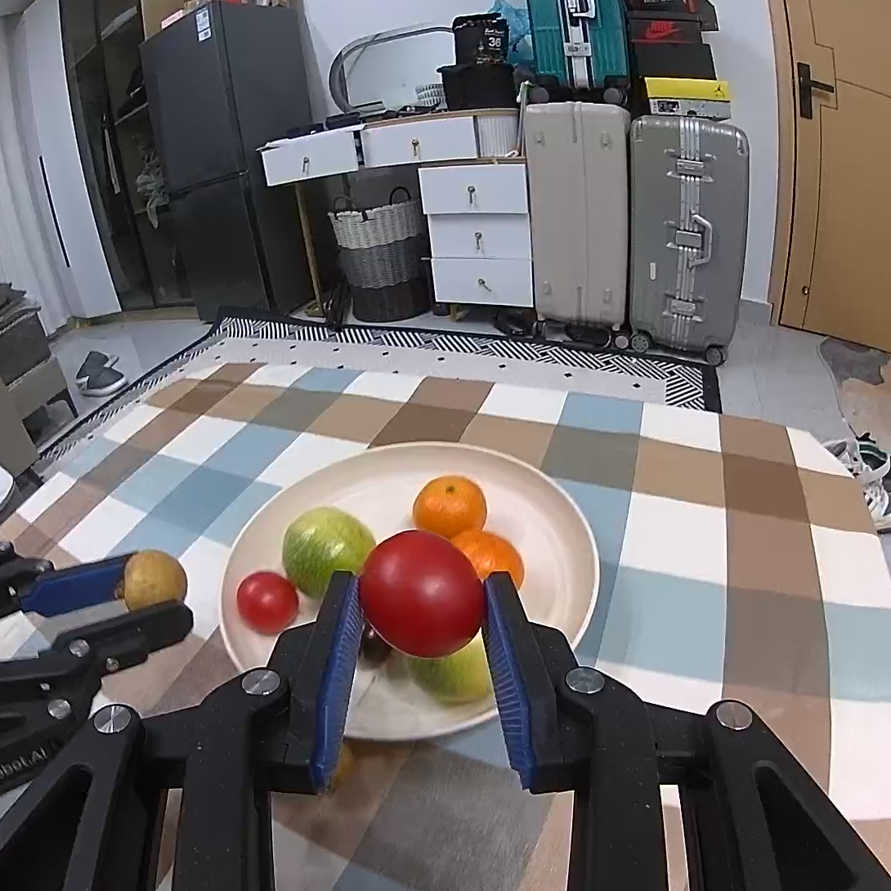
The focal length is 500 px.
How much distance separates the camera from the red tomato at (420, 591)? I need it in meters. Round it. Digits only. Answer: 0.11
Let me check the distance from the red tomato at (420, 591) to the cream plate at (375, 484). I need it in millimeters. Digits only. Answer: 216
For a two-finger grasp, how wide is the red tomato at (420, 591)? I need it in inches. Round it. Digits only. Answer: 1
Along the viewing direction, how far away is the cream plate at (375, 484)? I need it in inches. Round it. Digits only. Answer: 13
